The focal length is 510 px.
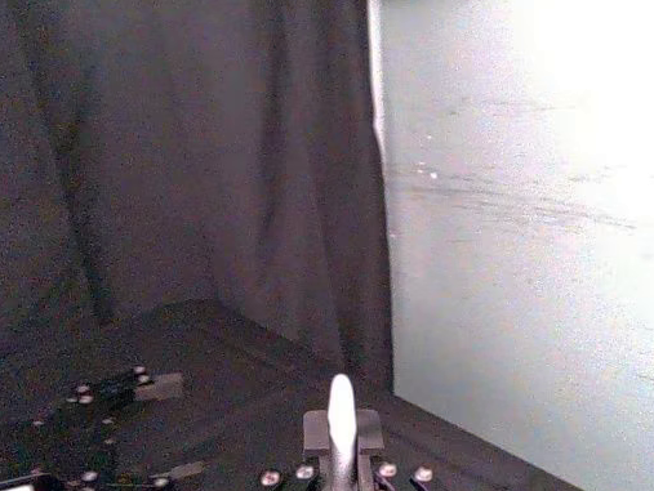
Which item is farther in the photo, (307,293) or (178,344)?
(307,293)

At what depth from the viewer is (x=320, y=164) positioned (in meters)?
0.85

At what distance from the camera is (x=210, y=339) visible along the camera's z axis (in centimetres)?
70.8

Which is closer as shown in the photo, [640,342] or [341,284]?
[640,342]

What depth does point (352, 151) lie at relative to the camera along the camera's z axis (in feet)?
2.75

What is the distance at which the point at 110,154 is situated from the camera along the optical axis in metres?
0.73

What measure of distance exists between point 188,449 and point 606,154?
0.58 m

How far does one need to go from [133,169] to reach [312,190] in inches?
11.43

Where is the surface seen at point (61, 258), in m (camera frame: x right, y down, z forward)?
(-0.389, 0.019, 0.725)

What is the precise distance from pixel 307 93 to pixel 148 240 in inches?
13.59

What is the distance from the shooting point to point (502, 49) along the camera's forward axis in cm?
67.6

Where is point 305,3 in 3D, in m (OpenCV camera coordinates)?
(-0.034, -0.374, 0.772)

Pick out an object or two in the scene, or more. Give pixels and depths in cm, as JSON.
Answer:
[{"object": "spoon handle", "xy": [342, 436], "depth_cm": 14.8}]

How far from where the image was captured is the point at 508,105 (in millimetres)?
690

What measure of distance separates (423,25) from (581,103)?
25.9cm

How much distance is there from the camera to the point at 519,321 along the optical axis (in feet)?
2.52

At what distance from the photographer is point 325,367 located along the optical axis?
1.978 ft
